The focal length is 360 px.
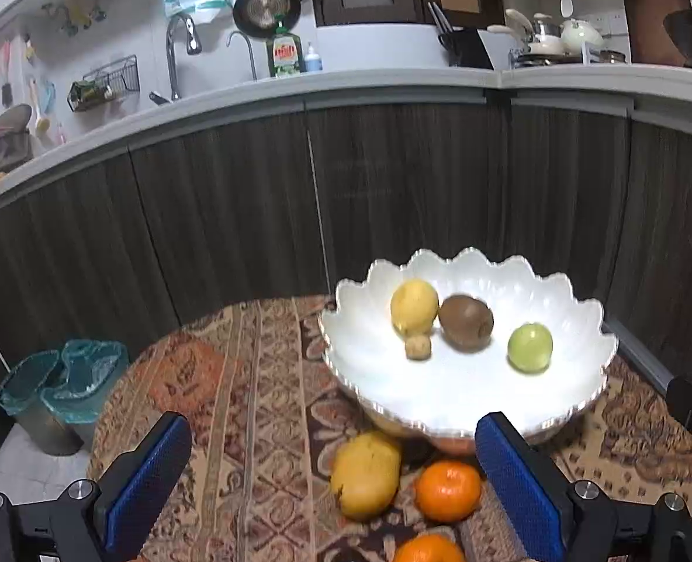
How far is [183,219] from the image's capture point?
0.74 meters

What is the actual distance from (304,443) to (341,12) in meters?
1.36

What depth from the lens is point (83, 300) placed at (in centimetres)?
79.6

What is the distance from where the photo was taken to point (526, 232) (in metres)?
0.71

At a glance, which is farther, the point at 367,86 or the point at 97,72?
the point at 97,72

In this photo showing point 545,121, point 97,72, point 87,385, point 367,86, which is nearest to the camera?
point 545,121

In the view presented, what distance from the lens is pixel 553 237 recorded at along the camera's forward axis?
1.997ft

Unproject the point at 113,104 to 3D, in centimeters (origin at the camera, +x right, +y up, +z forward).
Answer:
(-87.2, 70.3, 104.3)

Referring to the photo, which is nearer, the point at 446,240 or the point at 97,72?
the point at 446,240

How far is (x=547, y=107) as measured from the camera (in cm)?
53.4

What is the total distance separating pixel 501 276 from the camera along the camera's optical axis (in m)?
0.41

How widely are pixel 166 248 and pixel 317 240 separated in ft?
1.17

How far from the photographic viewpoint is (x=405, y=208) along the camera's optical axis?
0.79 metres

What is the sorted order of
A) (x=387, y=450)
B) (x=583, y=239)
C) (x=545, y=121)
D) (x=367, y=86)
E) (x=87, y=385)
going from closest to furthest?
(x=387, y=450) → (x=583, y=239) → (x=545, y=121) → (x=367, y=86) → (x=87, y=385)

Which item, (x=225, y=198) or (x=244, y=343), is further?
(x=225, y=198)

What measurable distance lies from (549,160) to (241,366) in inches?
24.74

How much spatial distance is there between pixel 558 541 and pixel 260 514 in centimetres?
22.9

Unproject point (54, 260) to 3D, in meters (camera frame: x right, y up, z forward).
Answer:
(-0.782, 0.076, 0.734)

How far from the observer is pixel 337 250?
2.680 feet

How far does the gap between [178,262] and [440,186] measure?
0.63 metres

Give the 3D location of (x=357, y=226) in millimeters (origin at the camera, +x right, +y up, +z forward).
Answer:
(27, 121, 797)

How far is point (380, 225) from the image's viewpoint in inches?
31.45

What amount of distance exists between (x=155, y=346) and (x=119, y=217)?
472mm
